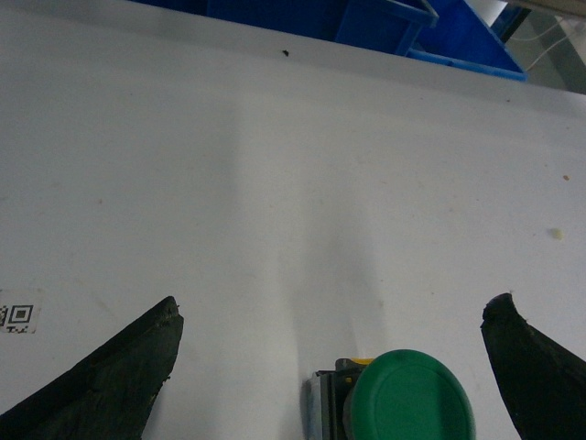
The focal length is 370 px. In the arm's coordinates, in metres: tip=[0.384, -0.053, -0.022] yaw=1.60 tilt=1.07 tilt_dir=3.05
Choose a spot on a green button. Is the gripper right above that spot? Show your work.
Green button: at (407, 399)
Where the gripper would land: (282, 360)
Error right in the image ~ 0.022 m
Error up in the image ~ -0.022 m
Image right, in the arm's axes = (cos(yaw), sin(yaw)) = (cos(1.60), sin(1.60)) = (-0.029, 1.000)
Image up, in the arm's axes = (-sin(yaw), cos(yaw)) = (-1.000, -0.029)
Move = error right * image right + error up * image up = 0.022 * (-0.029, 1.000) + (-0.022) * (-1.000, -0.029) = (0.021, 0.023) m
Goal = tip + move = (0.384, -0.053) + (0.021, 0.023) = (0.405, -0.030) m
Distance to move = sqrt(0.021**2 + 0.023**2) = 0.031 m
Lined up (within 0.02 m)? 0.031 >= 0.02, so no
